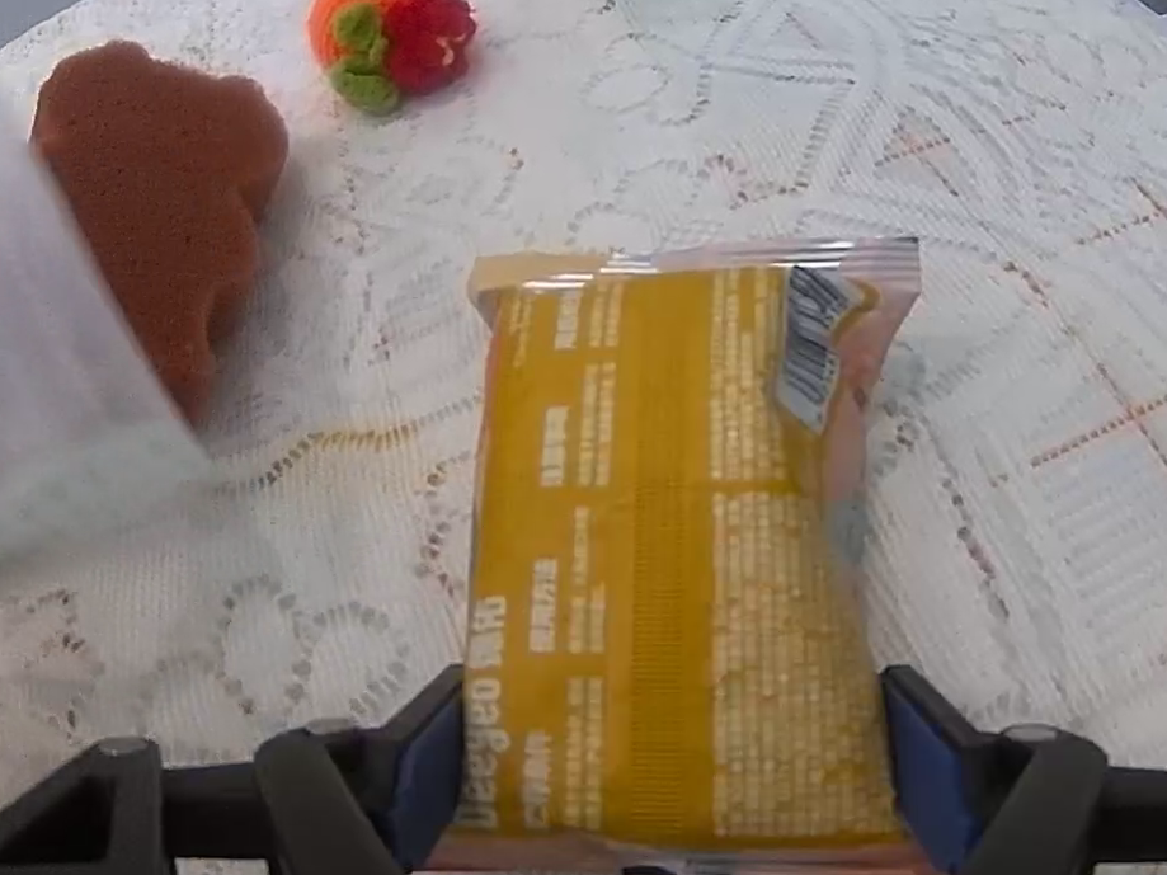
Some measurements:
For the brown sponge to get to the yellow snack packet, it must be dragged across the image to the right.
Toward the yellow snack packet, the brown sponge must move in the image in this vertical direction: down.
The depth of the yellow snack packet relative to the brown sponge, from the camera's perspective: closer.
